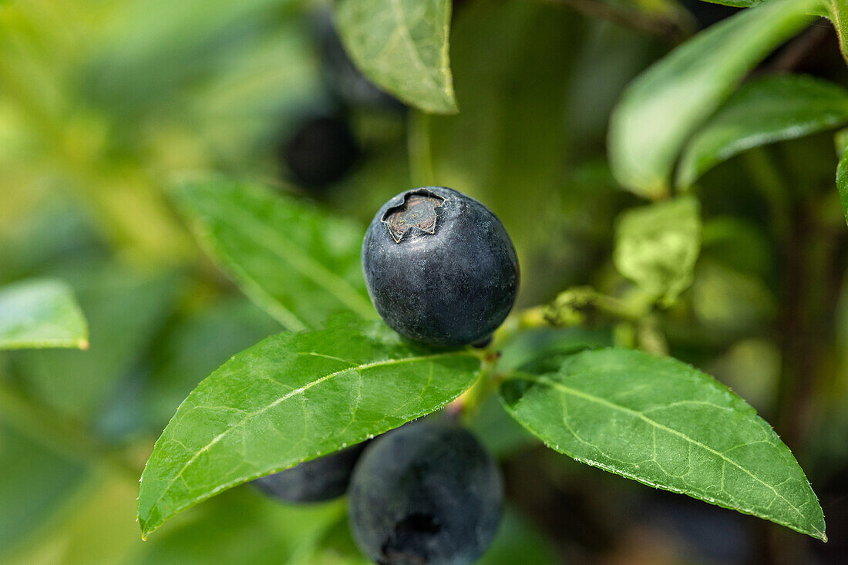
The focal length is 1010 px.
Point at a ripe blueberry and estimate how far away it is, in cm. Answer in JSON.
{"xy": [440, 267], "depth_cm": 7.9}
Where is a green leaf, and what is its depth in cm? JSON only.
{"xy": [294, 408], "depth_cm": 7.7}
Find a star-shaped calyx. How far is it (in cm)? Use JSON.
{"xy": [413, 213], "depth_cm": 8.1}
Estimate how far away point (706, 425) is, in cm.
7.9
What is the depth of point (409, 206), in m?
0.082
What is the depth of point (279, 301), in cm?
10.1
